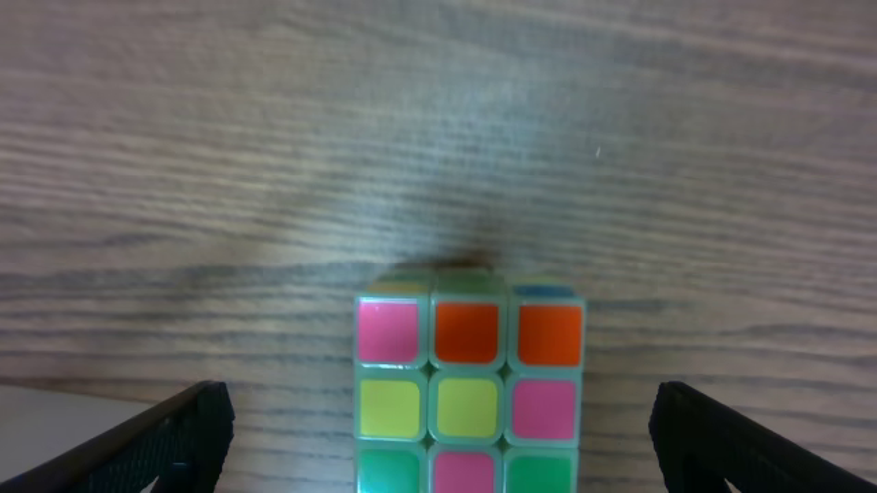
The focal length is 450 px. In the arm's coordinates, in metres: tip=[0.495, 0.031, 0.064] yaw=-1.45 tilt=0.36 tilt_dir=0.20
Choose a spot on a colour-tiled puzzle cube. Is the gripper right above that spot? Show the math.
Colour-tiled puzzle cube: at (470, 336)
Where the gripper would land: (435, 384)
Error right in the image: about 0.009 m
Error up in the image: about 0.012 m
Image right, in the arm's axes = (cos(yaw), sin(yaw)) = (cos(-1.45), sin(-1.45)) = (0.121, -0.993)
Image up, in the arm's axes = (-sin(yaw), cos(yaw)) = (0.993, 0.121)
Move = error right * image right + error up * image up = 0.009 * (0.121, -0.993) + 0.012 * (0.993, 0.121) = (0.013, -0.007) m
New position = tip + move = (0.495, 0.031) + (0.013, -0.007) = (0.508, 0.024) m
Length of the move = sqrt(0.013^2 + (-0.007)^2) = 0.015 m
Lined up (within 0.02 m)? 0.015 < 0.02, so yes
